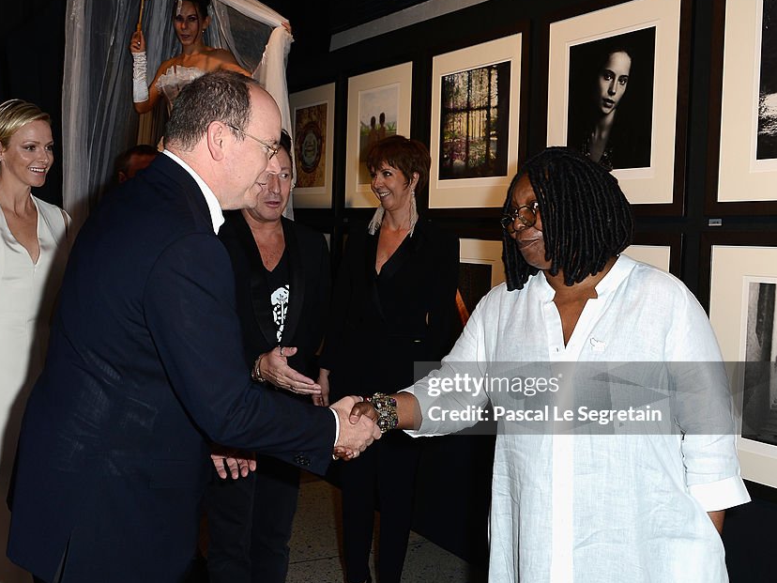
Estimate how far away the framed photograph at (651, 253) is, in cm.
296.7
